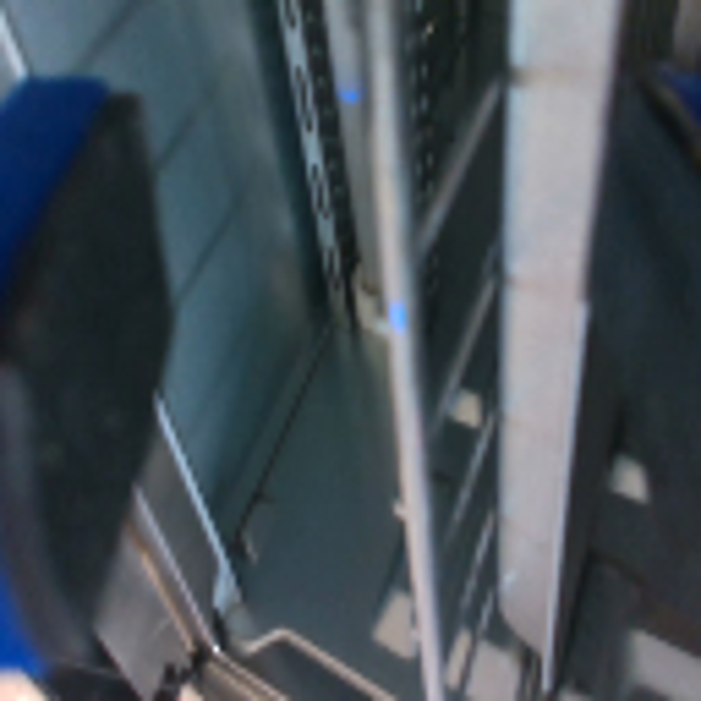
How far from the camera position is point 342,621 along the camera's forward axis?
0.586ft

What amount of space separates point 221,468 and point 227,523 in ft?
0.042

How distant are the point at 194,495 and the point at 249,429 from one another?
40 millimetres

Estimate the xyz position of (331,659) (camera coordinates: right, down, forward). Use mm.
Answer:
(-5, 60, 175)

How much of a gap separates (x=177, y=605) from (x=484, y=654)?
7.7 centimetres

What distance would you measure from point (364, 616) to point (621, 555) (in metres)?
0.067

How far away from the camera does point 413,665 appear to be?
6.71 inches

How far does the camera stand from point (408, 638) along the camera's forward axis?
6.84 inches

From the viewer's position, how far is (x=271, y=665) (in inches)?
7.01

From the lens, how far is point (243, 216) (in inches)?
7.10

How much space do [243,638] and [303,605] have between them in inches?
0.67

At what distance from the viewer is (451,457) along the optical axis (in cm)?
19.7

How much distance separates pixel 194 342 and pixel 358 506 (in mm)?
59

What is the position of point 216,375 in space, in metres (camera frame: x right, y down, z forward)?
(-0.036, 0.005, 0.180)

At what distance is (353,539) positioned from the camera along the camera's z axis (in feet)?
0.619

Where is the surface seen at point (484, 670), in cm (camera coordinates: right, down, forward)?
(3.3, 5.9, 16.6)

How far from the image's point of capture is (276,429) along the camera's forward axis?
20.6 cm

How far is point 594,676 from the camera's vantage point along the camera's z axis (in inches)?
6.42

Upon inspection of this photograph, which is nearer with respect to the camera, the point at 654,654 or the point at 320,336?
the point at 654,654
